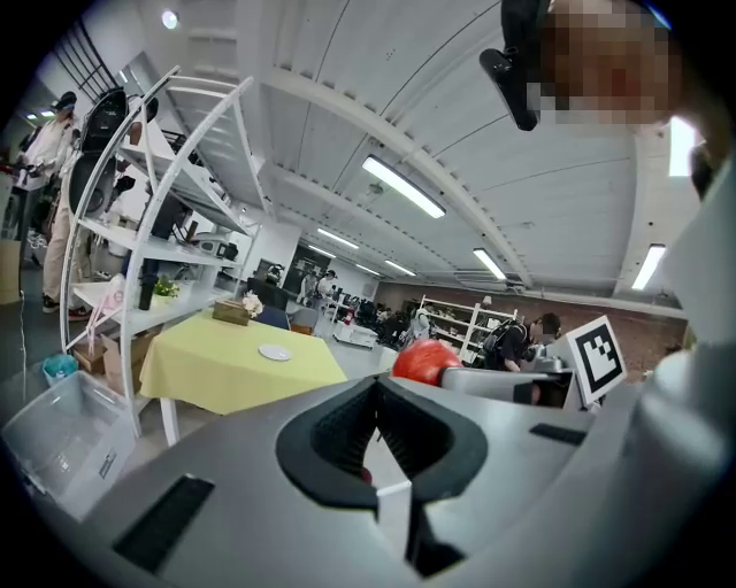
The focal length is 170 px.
[INFO] camera range to the apple located at (428, 363) (feet): 0.5
[INFO] point (435, 241) z-depth (feet): 12.1
[INFO] deeper object, point (217, 230) vs the plate located at (276, 354): point (217, 230)
[INFO] range to point (430, 308) (feet): 17.0
